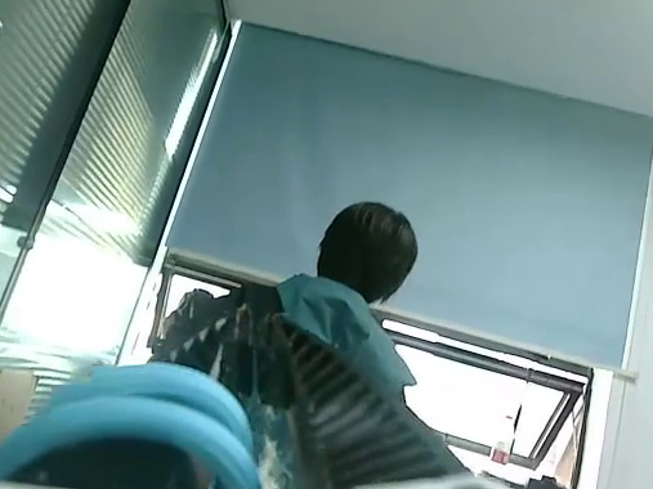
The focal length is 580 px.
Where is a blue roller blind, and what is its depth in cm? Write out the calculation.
Location: (419, 188)
Edges: (203, 142), (639, 244)
Span in the image = √((639 - 203)² + (244 - 142)²) = 448 px
True span ≈ 165.2 cm
Distance = focal length · true span / span in the image = 580 · 165.2 / 448 = 213.9 cm
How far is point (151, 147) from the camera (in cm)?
186.0
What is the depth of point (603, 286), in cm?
209.3
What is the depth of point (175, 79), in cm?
189.6
